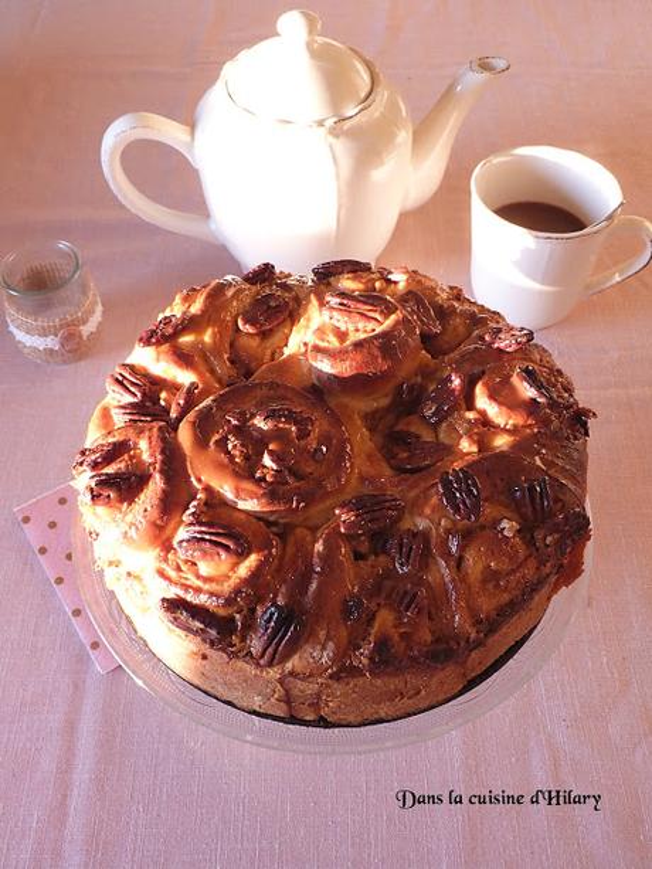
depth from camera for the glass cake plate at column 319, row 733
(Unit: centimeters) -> About 65.8 centimeters from the camera.
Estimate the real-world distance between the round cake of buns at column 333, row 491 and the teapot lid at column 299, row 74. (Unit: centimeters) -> Somewhere around 25.6 centimeters.
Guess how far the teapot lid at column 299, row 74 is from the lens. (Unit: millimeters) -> Close to 739 millimeters.
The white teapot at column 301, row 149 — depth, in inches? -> About 29.5 inches.
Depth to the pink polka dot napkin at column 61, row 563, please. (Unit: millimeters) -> About 754 millimeters.
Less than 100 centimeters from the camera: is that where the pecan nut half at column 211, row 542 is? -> Yes.
